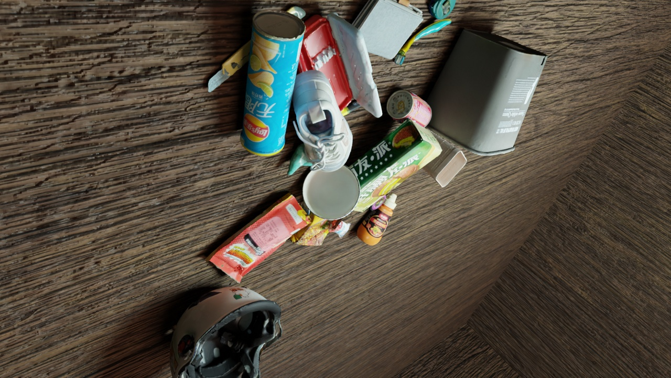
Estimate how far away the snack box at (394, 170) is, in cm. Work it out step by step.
Edge pixels: (352, 210), (438, 142)
True span across the line of sight ~ 23.6 cm
Span in the image = sqrt((438 - 352)**2 + (210 - 142)**2) = 110 px
Focal length ~ 480 px
Distance = focal length * true span / span in the image = 480 * 23.6 / 110 = 103.0 cm
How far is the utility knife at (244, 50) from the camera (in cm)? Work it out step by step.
Edge pixels: (208, 84), (301, 8)
True span across the line of sight ~ 17.2 cm
Span in the image = sqrt((301 - 208)**2 + (84 - 8)**2) = 120 px
Distance = focal length * true span / span in the image = 480 * 17.2 / 120 = 68.8 cm
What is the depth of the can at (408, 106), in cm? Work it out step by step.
Edge pixels: (386, 102), (431, 114)
True span across the line of sight ~ 9.8 cm
Span in the image = sqrt((431 - 386)**2 + (114 - 102)**2) = 47 px
Distance = focal length * true span / span in the image = 480 * 9.8 / 47 = 100.1 cm
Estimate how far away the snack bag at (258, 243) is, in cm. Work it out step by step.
Edge pixels: (222, 270), (299, 204)
True span across the line of sight ~ 20.5 cm
Span in the image = sqrt((299 - 222)**2 + (270 - 204)**2) = 101 px
Distance = focal length * true span / span in the image = 480 * 20.5 / 101 = 97.4 cm
